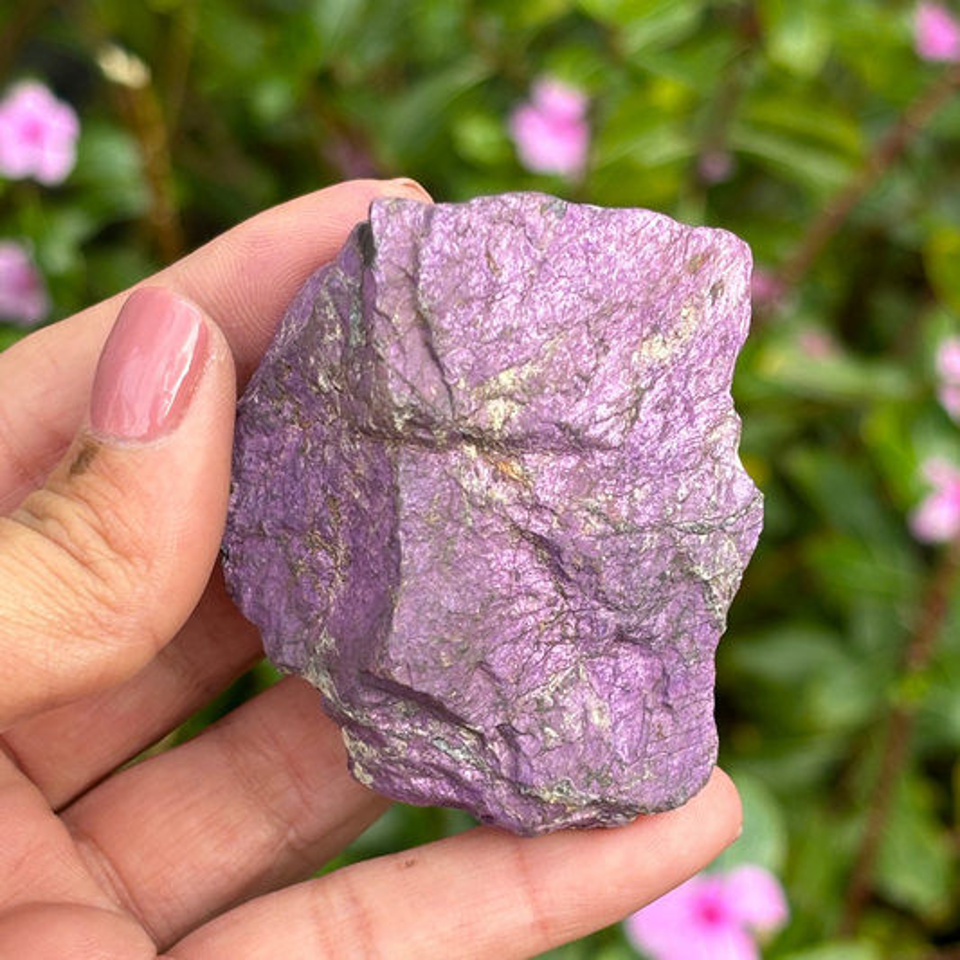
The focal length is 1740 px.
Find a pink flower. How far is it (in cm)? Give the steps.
Location: (552, 130)
Edge pixels: (548, 80), (561, 175)
Apparent span = sqrt((561 - 548)**2 + (175 - 80)**2) = 96 px
Real span ~ 3.2 cm
Depth = focal length * real span / apparent span = 1740 * 3.2 / 96 = 58.0 cm
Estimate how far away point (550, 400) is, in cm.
43.8
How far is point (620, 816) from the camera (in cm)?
46.7
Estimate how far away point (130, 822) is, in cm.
49.7
